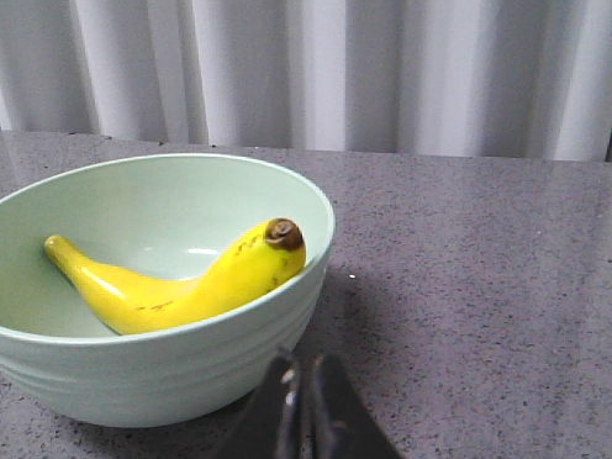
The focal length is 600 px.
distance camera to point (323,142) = 0.68 metres
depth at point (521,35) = 0.59 metres
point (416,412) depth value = 0.32 metres
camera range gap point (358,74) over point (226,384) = 0.36 metres
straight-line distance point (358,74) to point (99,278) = 0.38 metres
